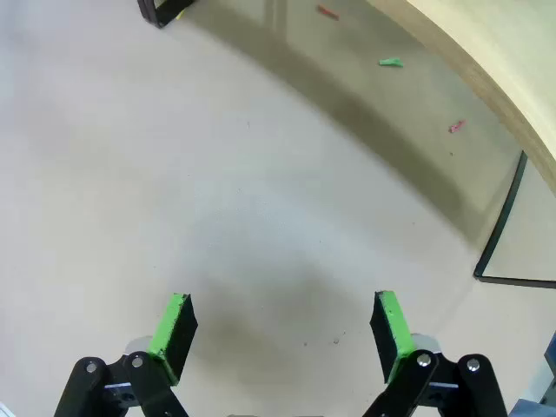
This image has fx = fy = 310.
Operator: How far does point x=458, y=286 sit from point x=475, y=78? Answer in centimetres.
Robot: 21.9 centimetres or so.
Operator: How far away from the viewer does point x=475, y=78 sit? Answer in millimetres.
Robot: The camera is 113 millimetres from point x=475, y=78.
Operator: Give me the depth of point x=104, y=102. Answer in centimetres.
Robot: Approximately 23.8 centimetres.
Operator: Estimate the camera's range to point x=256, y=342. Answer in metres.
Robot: It's 0.237 metres away.
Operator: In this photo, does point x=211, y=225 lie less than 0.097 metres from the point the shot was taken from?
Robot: No
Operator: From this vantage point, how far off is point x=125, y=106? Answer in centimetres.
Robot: 24.1 centimetres or so.
